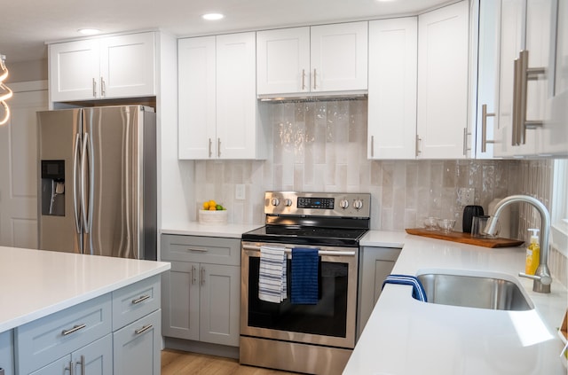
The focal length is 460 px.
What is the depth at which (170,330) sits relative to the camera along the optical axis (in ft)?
11.0

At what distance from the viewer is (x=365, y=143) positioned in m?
3.36

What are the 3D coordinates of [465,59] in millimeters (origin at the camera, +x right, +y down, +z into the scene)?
(1057, -744, 2688)

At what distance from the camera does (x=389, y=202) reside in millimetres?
3334

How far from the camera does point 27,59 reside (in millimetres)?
4172

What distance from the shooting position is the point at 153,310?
83.4 inches

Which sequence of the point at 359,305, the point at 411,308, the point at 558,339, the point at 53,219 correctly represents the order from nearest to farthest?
the point at 558,339
the point at 411,308
the point at 359,305
the point at 53,219

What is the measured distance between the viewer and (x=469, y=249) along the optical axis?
2.57m

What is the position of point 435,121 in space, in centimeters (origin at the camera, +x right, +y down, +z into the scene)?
(94, -41, 285)

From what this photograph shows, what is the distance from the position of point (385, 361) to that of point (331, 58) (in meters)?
2.41

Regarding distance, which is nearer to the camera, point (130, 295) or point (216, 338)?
point (130, 295)

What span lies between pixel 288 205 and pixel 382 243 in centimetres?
88

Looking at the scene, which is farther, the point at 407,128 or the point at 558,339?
the point at 407,128

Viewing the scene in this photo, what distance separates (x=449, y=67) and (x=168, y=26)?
190cm

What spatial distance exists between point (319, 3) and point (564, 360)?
7.68ft

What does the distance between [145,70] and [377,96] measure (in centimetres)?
166

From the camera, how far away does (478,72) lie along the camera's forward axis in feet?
8.46

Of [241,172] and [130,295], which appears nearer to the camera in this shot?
[130,295]

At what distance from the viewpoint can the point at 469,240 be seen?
2.73 meters

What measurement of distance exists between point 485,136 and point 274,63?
2081mm

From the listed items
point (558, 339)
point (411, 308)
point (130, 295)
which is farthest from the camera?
point (130, 295)

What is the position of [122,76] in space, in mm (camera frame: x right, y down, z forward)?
(-1194, -822, 3420)

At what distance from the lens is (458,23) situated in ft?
8.84
